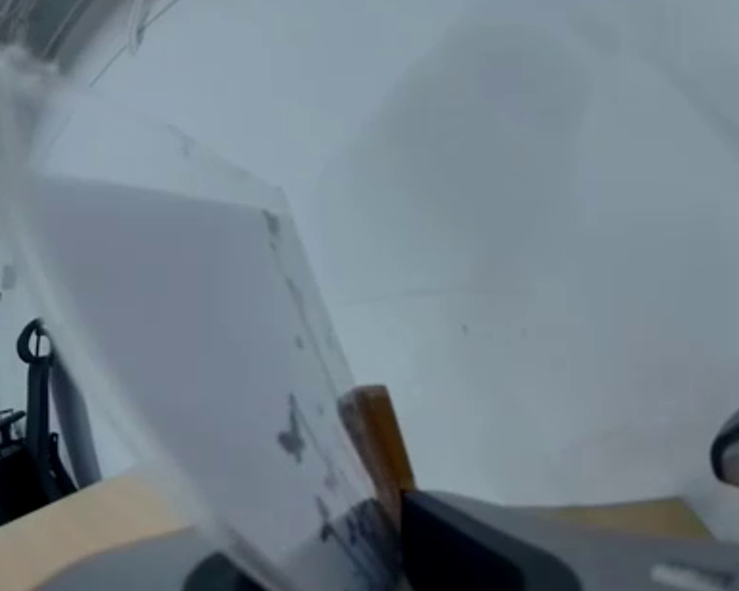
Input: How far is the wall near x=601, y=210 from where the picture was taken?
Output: 12.1 inches.
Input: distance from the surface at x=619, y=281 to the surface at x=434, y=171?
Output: They're about 10.7 inches apart.
